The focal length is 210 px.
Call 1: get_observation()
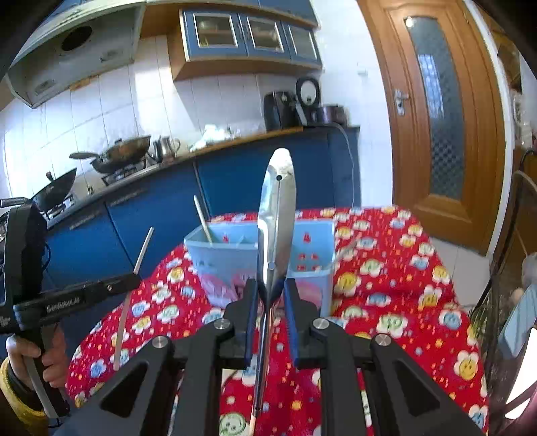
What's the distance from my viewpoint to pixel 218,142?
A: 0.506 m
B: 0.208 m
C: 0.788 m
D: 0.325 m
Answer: C
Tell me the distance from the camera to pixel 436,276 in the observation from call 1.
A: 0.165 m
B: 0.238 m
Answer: B
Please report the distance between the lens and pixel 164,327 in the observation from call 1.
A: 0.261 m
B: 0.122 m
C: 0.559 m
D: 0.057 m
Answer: A
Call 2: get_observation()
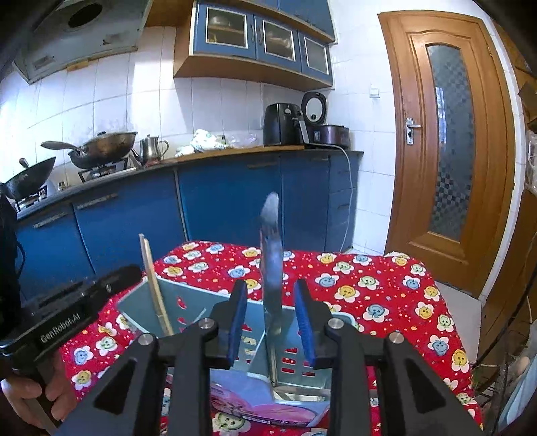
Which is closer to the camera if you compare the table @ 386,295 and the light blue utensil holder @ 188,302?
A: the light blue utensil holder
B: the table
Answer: A
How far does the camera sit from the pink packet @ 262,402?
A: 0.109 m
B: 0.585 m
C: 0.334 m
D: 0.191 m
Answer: A
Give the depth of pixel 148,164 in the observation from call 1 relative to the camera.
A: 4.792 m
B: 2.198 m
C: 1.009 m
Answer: C
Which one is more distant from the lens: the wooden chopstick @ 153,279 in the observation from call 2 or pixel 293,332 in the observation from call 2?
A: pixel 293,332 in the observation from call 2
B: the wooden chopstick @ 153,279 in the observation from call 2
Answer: B
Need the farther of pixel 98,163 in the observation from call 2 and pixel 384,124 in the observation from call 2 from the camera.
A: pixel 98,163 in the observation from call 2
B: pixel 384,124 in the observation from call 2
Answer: B
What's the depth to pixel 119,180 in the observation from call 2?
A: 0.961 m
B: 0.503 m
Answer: B
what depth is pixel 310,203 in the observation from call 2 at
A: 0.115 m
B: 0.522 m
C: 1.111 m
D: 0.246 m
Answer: C
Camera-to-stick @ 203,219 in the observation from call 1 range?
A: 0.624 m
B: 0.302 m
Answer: B
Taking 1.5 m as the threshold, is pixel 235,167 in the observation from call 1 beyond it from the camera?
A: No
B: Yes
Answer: A
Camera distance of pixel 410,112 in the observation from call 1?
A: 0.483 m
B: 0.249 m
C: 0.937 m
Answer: C
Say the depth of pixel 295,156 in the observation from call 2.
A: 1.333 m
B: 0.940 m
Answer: B
